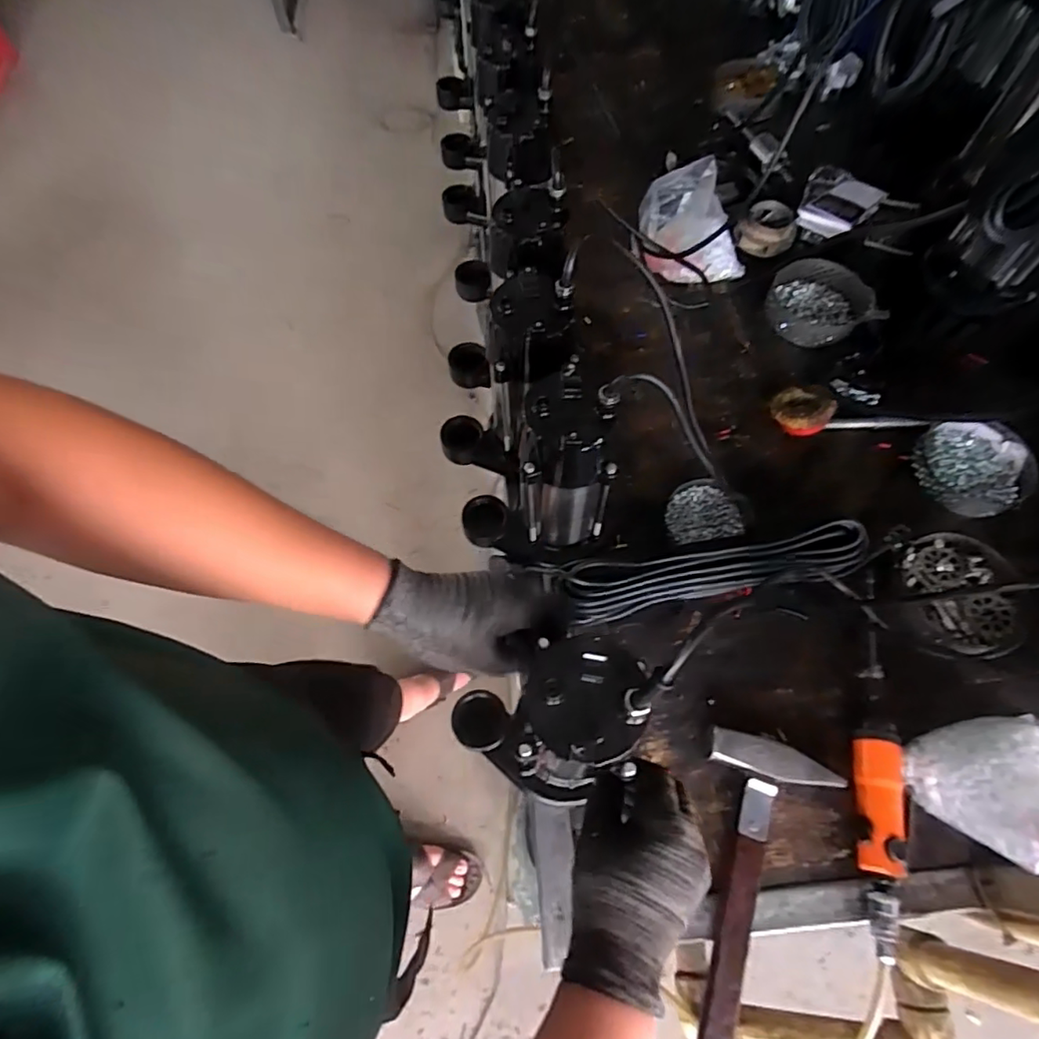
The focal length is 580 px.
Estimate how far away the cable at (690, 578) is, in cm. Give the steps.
Endpoints: (565, 599), (867, 547)
Actual size ≈ 33.6 cm
Size in pixels = √((867 - 565)² + (599 - 547)²) = 306 px
Depth = focal length · actual size / size in pixels = 580 · 33.6 / 306 = 63.7 cm
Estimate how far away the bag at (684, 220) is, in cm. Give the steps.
Endpoints: (681, 166), (711, 284)
Actual size ≈ 17.9 cm
Size in pixels = √((711 - 681)² + (284 - 166)²) = 122 px
Depth = focal length · actual size / size in pixels = 580 · 17.9 / 122 = 85.1 cm
